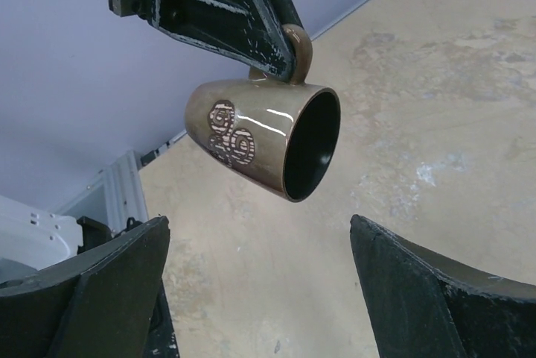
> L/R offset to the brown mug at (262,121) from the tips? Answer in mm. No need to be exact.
Right by 3 mm.
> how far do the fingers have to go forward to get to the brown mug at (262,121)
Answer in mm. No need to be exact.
Approx. 53 mm.
